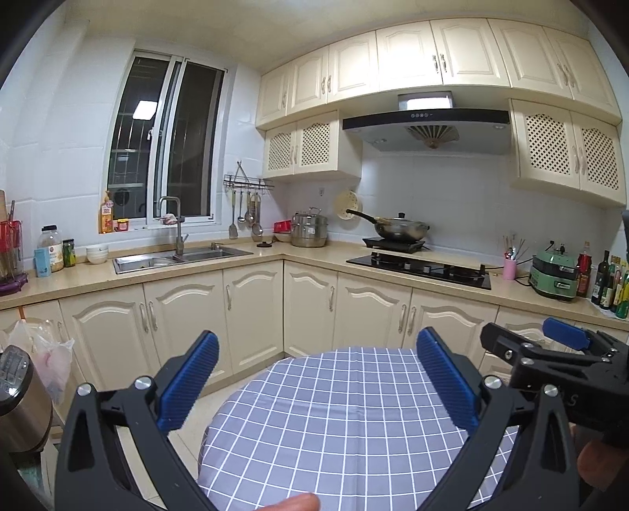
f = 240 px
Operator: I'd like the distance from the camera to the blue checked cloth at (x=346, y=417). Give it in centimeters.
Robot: The blue checked cloth at (x=346, y=417) sits about 37 cm away.
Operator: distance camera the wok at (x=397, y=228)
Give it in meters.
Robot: Close to 1.26 m.
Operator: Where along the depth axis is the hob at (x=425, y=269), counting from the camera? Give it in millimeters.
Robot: Estimated at 1073 mm.
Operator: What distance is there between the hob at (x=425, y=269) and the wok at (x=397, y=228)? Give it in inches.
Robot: Approximately 12 in.
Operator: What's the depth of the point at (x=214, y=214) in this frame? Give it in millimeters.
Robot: 1730 mm.
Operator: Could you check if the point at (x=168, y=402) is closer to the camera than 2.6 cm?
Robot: no
